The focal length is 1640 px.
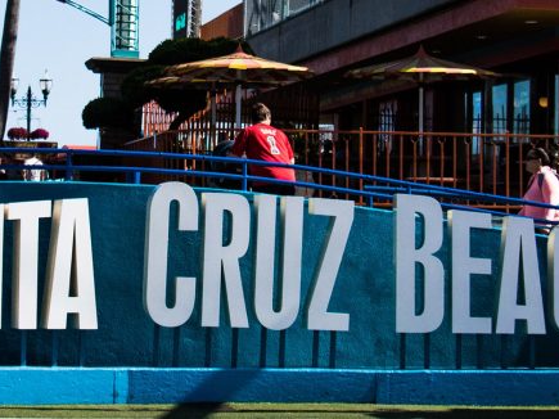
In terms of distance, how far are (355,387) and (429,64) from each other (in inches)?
403

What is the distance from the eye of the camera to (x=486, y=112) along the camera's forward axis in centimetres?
2560

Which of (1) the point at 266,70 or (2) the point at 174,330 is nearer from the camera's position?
(2) the point at 174,330

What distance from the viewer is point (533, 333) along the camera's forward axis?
1238cm

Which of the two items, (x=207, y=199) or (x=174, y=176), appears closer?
(x=207, y=199)

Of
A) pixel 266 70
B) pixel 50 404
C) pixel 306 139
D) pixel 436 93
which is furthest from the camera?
pixel 436 93

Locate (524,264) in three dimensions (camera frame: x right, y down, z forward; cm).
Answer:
(185, 41, 1242)

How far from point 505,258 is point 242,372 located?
227 centimetres

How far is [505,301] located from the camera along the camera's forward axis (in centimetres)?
1237

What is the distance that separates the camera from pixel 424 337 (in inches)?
488

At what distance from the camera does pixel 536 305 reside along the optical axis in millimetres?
12424

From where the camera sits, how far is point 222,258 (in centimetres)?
1182

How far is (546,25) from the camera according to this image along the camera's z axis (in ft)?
72.5

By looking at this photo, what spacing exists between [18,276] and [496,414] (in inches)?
136

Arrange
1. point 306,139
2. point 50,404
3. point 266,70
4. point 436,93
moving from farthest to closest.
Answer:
point 436,93
point 266,70
point 306,139
point 50,404

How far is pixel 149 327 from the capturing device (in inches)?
472

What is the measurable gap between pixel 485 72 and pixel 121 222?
10585 mm

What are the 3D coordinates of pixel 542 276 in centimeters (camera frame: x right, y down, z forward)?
(203, 52, 1271)

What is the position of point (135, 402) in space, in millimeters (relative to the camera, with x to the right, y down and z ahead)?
(-989, 1329, 11248)

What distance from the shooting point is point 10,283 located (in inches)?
462

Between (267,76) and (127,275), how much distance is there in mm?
10512

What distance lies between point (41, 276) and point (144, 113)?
19135 mm

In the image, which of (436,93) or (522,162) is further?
(436,93)
